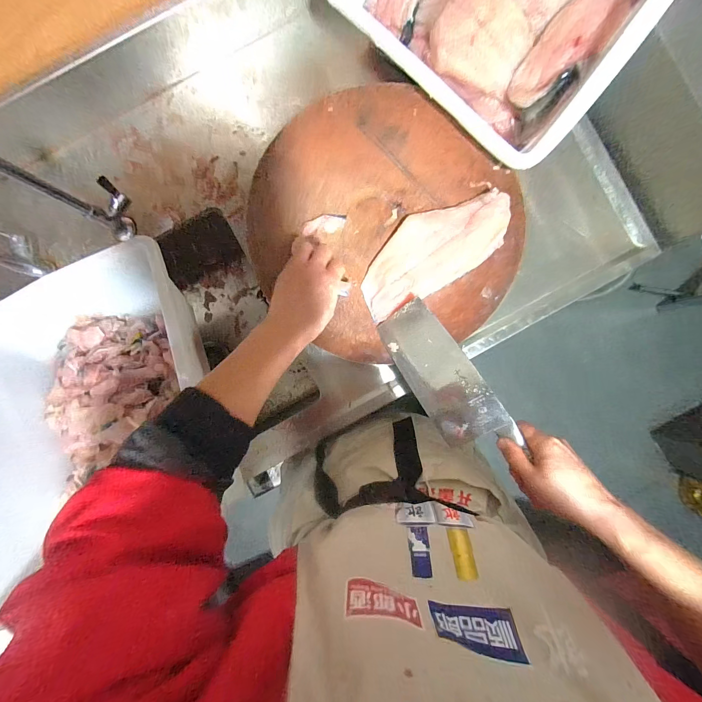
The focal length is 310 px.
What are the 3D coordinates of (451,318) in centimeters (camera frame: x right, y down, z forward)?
(15.0, -4.8, 46.8)

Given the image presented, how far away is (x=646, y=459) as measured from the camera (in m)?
1.467

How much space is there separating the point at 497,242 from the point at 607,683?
455 mm

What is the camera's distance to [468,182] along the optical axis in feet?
1.544

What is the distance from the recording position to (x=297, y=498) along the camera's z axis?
1.463 ft

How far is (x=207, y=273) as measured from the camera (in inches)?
31.12

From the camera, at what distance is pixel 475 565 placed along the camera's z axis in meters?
0.238

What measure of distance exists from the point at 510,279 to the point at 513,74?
11.51 inches

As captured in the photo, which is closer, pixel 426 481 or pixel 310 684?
pixel 310 684

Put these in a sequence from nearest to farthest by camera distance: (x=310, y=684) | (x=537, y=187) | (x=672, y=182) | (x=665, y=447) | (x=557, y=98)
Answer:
(x=310, y=684)
(x=557, y=98)
(x=672, y=182)
(x=537, y=187)
(x=665, y=447)

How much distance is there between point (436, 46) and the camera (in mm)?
462

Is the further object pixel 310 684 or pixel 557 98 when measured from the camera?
pixel 557 98

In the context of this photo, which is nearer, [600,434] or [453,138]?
[453,138]

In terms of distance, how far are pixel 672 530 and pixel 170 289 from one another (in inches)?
89.76

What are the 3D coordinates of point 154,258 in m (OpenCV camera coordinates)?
(-0.328, -0.155, 0.522)

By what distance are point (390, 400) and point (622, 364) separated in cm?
147.4

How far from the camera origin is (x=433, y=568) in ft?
0.787

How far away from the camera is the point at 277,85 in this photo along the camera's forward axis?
0.574 metres

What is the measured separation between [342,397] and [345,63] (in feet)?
2.055

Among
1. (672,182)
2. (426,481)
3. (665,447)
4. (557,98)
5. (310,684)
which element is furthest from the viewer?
(665,447)

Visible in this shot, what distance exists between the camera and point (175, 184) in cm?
56.1

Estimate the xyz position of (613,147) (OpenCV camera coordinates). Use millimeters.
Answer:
(464, -360, 553)

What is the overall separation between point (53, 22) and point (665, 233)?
40.42 inches
